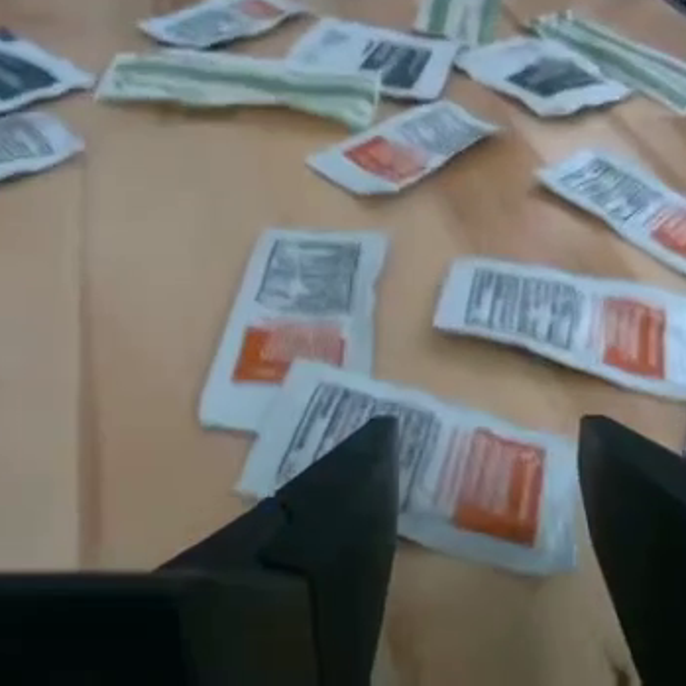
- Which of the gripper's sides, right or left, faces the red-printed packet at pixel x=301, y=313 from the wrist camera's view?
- left
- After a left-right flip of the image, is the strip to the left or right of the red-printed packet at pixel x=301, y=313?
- right
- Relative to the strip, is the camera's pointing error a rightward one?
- yes
